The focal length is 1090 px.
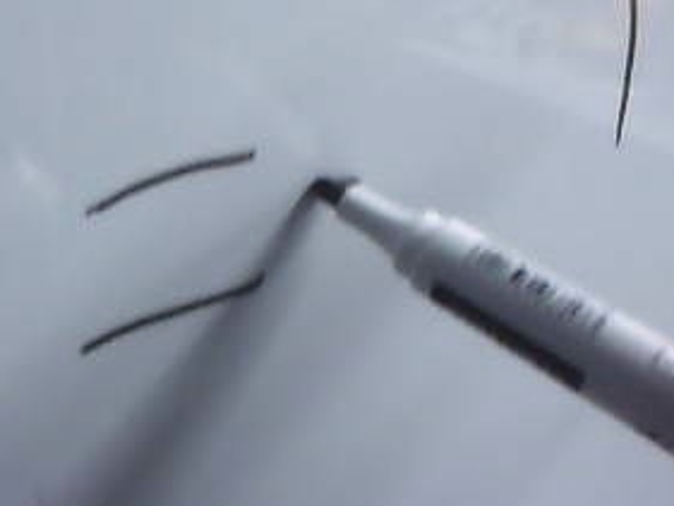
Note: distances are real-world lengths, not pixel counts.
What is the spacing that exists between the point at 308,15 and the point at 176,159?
0.034 meters

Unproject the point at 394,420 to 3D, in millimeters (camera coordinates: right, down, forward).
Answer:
(13, 38, 254)

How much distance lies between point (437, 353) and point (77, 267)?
0.323 ft

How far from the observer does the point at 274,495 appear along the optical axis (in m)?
0.240

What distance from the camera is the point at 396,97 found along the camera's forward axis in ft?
0.683

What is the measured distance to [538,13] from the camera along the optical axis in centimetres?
22.1

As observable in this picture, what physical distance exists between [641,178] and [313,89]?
10.7cm

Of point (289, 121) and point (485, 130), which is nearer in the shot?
point (289, 121)

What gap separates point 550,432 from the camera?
296mm

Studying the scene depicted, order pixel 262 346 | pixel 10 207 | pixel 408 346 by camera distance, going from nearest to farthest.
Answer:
pixel 10 207
pixel 262 346
pixel 408 346

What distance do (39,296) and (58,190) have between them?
0.019m

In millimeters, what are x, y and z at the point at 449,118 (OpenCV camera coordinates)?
(23, -27, 220)

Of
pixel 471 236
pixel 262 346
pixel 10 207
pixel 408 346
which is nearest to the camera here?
pixel 10 207

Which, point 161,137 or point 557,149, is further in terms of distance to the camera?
point 557,149

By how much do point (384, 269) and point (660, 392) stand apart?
7.0cm

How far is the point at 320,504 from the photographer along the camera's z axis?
0.824 ft

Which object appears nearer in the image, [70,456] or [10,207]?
[10,207]

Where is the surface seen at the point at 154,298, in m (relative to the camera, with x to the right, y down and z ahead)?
(-0.033, 0.008, 0.195)

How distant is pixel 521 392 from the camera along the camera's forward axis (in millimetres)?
279

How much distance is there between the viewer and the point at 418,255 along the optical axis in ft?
0.620

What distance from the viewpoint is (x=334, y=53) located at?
0.194 m

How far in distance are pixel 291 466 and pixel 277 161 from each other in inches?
2.94

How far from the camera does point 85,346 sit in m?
0.190
